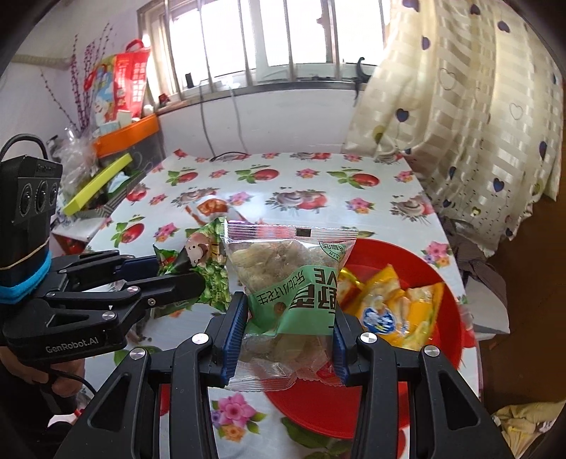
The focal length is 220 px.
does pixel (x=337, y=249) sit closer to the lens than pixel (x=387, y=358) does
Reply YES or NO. NO
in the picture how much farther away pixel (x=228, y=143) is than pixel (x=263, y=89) 0.131 meters
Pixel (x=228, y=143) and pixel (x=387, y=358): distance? 0.714 meters
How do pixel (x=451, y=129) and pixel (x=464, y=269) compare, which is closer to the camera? pixel (x=451, y=129)
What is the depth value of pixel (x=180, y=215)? 0.392 meters
